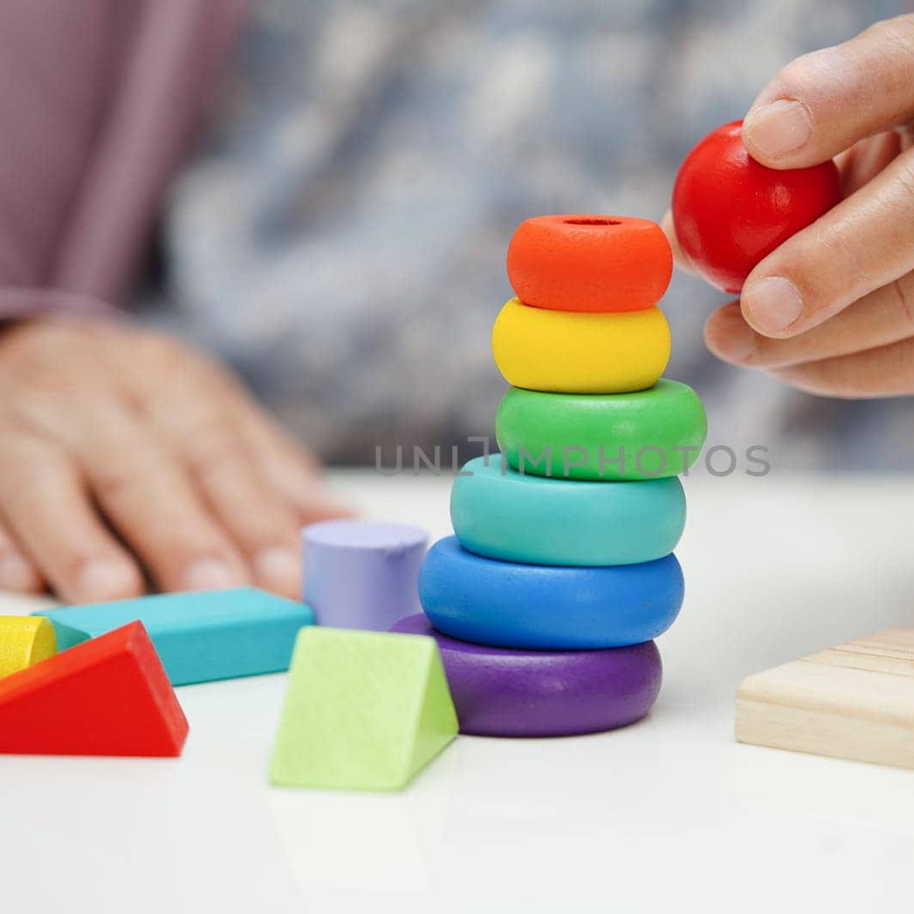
longer object the teal rectangular block at (197, 630) vs the stacking ring tower at (567, 495) ... The stacking ring tower
the purple wooden ring at (544, 684) z-depth ... 43.3 cm
camera-to-teal rectangular block at (197, 630) distance ... 47.0 cm
length of the purple wooden ring at (544, 684) ... 5.5 cm
